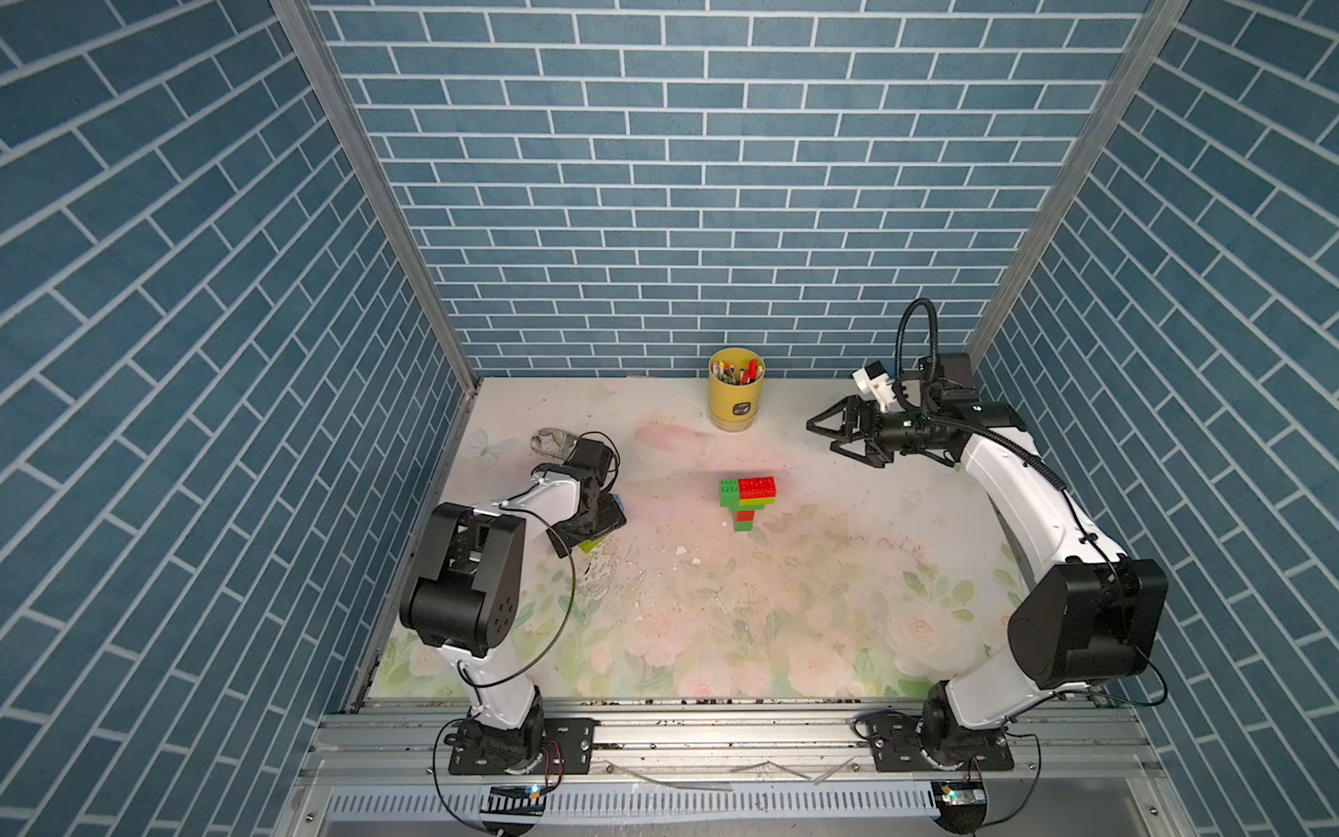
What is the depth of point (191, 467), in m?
0.572
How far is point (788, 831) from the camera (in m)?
0.692
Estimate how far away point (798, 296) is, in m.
1.094
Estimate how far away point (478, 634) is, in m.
0.482
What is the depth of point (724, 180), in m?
0.905
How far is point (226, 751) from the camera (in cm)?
61.5
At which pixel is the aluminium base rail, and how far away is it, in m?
(349, 744), 0.765 m
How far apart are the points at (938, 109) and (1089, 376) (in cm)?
50.8
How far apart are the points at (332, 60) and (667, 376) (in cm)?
79.9
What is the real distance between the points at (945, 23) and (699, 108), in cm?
36.7
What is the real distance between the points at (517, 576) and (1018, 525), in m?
0.516
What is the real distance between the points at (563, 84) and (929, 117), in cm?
58.3
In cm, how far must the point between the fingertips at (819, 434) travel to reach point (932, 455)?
17.6
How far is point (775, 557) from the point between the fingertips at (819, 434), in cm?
27.4
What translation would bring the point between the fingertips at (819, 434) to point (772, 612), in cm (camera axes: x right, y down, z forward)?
-6.3, 30.7, 7.6
